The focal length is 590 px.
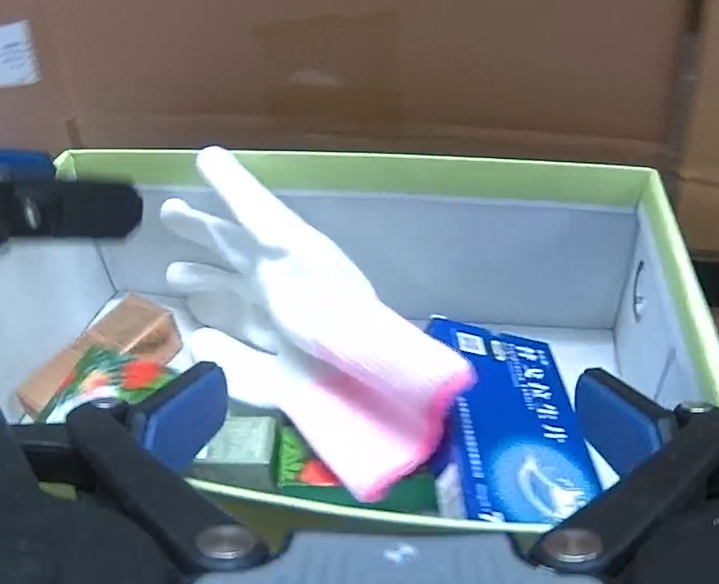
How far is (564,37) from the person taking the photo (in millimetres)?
220

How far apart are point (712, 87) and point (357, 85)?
0.161 m

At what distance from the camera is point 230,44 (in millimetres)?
262

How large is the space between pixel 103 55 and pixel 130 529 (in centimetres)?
29.2

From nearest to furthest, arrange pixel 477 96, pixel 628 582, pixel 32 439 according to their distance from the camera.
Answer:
pixel 628 582 < pixel 32 439 < pixel 477 96

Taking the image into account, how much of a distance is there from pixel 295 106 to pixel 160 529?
0.238m

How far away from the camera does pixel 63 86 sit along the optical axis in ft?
0.983

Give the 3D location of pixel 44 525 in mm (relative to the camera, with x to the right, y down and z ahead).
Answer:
(-38, 28, 60)

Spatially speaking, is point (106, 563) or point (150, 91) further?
point (150, 91)

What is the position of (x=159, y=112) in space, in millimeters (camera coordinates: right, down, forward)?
(-108, -94, 294)

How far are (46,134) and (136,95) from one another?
0.082 meters

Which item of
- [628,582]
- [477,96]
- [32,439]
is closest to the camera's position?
[628,582]

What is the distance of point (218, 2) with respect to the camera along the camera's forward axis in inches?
9.85

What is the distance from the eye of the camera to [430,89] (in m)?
0.251

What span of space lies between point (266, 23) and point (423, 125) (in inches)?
3.44

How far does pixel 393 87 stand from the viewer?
0.255 meters

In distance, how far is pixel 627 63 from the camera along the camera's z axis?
0.717 feet

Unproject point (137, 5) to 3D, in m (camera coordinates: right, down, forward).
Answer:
(-0.116, -0.142, 0.261)

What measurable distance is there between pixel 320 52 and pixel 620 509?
23.7 centimetres

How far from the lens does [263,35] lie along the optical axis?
255 millimetres

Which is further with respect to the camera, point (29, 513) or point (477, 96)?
point (477, 96)

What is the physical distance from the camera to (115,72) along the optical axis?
11.27 inches

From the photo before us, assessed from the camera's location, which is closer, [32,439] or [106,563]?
[106,563]
